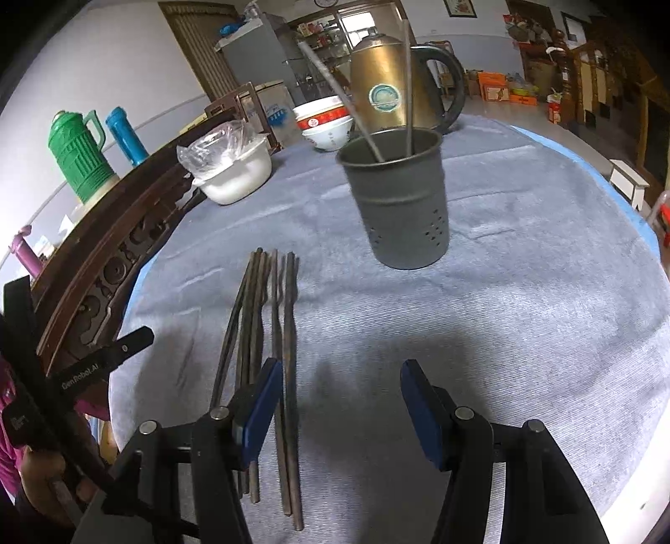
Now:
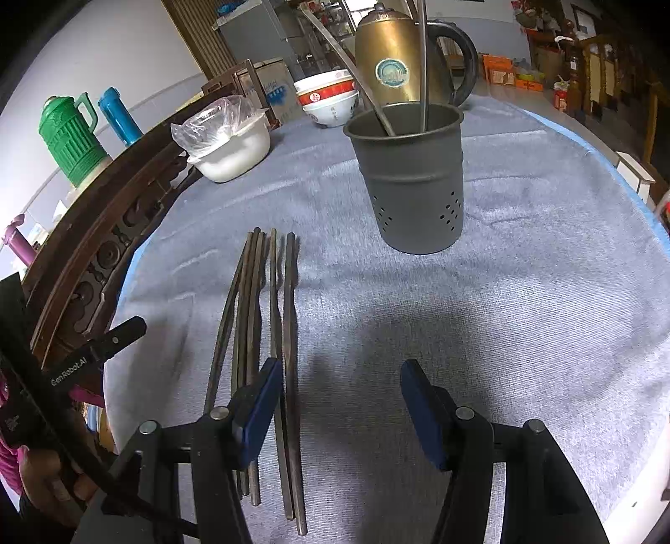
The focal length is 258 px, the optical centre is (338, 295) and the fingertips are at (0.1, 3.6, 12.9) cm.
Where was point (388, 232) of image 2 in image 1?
[379, 249]
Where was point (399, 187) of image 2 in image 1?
[387, 208]
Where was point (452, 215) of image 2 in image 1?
[437, 232]
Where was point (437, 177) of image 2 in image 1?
[421, 197]
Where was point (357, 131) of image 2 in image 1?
[348, 158]
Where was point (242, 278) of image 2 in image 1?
[245, 294]
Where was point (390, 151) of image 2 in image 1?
[379, 175]
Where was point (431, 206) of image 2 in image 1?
[416, 225]
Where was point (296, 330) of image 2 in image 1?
[295, 340]
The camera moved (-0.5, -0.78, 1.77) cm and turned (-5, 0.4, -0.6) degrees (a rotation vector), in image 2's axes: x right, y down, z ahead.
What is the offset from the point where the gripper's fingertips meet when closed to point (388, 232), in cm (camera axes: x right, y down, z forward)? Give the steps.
Same point in image 1: (379, 249)
Lens distortion: small
With the camera's turn undone = (379, 249) rotated by (5, -0.4, 0.6) degrees = (379, 226)
Parallax in x = 379 - 388 = -9 px, too small to triangulate
Estimated depth ≈ 19.5 cm
Right of the camera ≈ 3.9 cm
Down from the camera ≈ -4.9 cm
From the fingertips = (right, down, depth) - fingertips = (3.9, -4.9, 19.5) - (0.1, 3.6, 12.9) = (3.8, -8.5, 6.6) cm
Would closing now pinch that exact spot? no
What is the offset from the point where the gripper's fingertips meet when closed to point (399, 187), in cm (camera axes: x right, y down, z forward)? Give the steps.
Same point in image 1: (387, 208)
Lens distortion: too large to triangulate
Estimated depth ≈ 14.9 cm
Right of the camera ≈ 3.8 cm
Down from the camera ≈ -6.8 cm
From the fingertips = (right, down, depth) - fingertips = (3.8, -6.8, 14.9) - (0.1, 3.6, 12.9) = (3.7, -10.4, 2.0) cm
Would closing now pinch that exact spot? no
